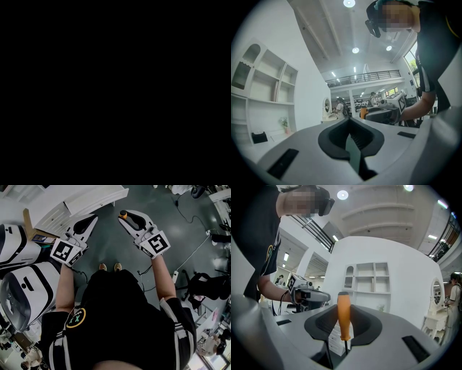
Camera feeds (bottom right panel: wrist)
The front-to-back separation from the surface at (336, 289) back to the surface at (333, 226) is 192 centimetres.
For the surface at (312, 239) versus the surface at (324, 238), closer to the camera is the surface at (312, 239).
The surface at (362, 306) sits 119 centimetres from the camera.
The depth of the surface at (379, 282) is 119 centimetres.
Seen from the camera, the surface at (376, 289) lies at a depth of 118 centimetres.
